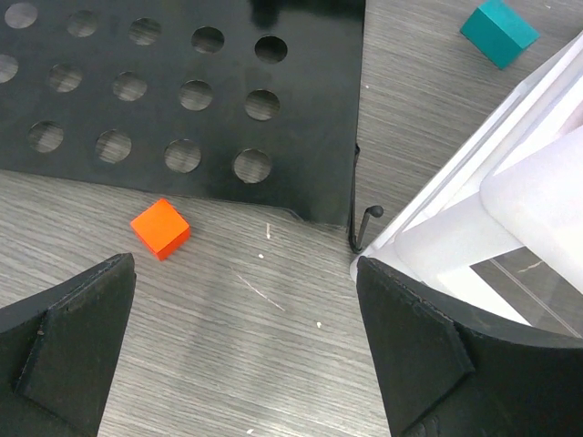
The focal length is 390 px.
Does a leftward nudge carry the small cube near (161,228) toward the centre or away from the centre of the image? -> away from the centre
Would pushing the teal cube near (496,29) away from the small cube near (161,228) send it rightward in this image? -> yes
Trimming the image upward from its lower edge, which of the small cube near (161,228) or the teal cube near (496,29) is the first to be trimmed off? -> the small cube
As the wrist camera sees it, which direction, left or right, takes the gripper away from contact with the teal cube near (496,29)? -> left
